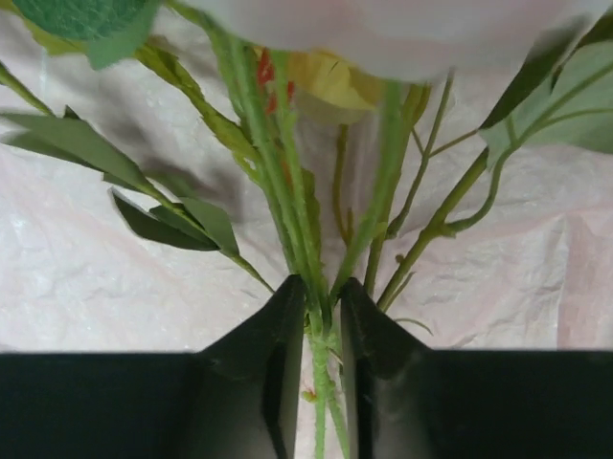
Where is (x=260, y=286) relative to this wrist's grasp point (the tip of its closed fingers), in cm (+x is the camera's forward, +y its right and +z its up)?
(3.0, -2.5, -0.5)

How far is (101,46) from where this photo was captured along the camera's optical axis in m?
0.099

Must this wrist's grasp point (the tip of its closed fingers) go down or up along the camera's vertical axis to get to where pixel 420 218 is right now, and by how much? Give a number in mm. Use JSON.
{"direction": "up", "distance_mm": 24}

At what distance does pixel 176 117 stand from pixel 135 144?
0.019 metres

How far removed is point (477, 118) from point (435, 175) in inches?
0.91

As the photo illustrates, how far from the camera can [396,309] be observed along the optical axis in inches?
7.02

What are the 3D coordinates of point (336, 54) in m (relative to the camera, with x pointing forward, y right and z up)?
(0.098, 0.007, 0.042)

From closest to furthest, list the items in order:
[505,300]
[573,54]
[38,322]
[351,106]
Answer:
1. [573,54]
2. [351,106]
3. [505,300]
4. [38,322]

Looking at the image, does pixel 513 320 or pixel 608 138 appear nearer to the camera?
pixel 608 138

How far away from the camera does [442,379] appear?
3.2 centimetres

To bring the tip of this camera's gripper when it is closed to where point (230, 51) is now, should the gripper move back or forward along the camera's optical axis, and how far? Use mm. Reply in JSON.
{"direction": "back", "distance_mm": 36}

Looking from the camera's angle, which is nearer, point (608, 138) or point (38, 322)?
point (608, 138)

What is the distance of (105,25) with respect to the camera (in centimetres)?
9.7

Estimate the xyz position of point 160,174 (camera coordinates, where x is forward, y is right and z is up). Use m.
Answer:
(0.154, -0.053, 0.020)

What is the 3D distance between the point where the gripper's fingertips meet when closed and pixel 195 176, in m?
0.060

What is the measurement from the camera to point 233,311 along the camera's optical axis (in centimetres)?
18.8

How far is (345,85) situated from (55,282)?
0.157 meters

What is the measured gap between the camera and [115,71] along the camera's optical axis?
13.6 centimetres

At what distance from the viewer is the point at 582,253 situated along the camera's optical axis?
154 millimetres

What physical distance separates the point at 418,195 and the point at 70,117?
11.9 cm

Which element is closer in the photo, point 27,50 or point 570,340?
point 27,50

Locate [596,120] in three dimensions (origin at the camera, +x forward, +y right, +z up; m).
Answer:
(0.091, 0.067, 0.025)

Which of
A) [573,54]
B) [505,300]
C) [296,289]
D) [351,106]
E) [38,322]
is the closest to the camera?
[573,54]

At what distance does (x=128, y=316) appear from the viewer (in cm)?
19.4

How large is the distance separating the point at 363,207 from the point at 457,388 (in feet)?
0.400

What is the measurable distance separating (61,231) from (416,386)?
0.174m

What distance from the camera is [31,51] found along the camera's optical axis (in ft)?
0.443
